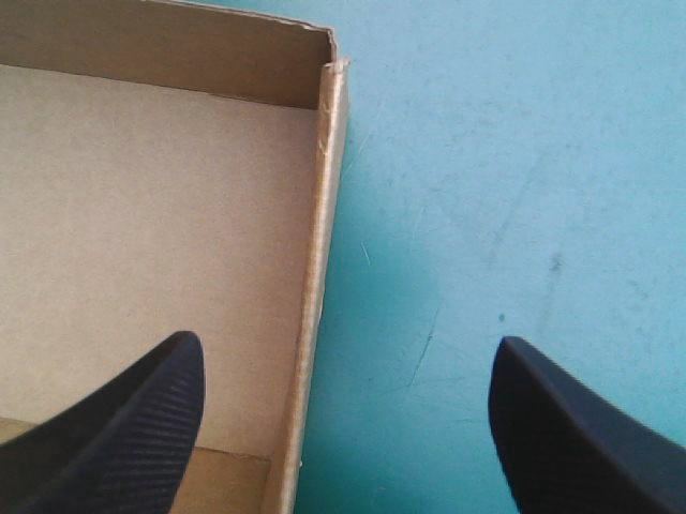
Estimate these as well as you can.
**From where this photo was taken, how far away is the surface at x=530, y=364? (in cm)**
Roughly 10 centimetres.

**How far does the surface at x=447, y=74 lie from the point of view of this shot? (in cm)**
Roughly 26 centimetres from the viewpoint.

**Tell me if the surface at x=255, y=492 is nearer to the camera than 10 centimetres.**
no

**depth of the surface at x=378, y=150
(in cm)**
It's roughly 26 centimetres from the lens.

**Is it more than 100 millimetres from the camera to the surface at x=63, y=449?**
no

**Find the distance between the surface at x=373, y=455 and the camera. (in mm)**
It's roughly 266 millimetres from the lens.

